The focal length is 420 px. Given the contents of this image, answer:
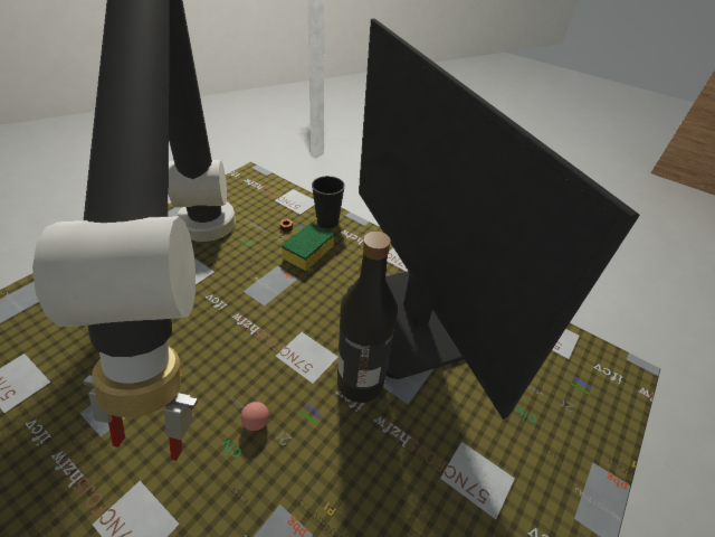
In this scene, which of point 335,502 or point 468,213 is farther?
point 335,502

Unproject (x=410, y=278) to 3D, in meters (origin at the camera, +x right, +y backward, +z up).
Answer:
(0.093, -0.736, -0.017)

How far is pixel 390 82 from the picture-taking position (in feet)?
2.070

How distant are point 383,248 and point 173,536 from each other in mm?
436

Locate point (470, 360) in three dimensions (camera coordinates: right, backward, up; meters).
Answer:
(0.155, -0.577, -0.126)

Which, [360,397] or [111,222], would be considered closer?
[111,222]

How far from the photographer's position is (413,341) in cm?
73.5

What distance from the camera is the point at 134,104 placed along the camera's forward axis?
0.422m

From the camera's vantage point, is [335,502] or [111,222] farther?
[335,502]

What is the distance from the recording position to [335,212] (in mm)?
930

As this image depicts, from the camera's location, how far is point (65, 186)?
2.338 m

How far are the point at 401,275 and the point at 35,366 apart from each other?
64.4 centimetres

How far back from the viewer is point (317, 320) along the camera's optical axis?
0.769 metres

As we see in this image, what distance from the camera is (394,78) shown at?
0.615 m

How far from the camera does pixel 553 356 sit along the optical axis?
74.3cm

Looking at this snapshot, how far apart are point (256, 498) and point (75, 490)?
0.234 metres

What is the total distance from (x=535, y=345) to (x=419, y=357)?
0.291 meters

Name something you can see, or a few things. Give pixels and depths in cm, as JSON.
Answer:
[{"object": "sponge", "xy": [307, 246], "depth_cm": 85.6}, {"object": "ball", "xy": [255, 416], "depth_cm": 59.3}, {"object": "monitor", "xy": [476, 224], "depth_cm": 49.8}, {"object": "cup", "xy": [327, 201], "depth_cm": 90.0}]
